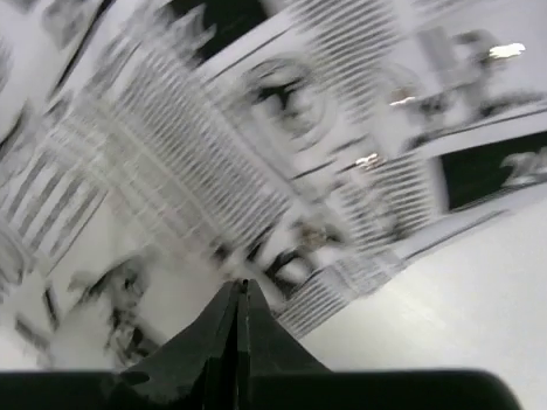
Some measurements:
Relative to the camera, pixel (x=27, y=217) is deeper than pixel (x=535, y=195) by 9.5 centimetres.
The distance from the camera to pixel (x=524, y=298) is 25.8 centimetres.
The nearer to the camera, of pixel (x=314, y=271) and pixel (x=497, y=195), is pixel (x=497, y=195).
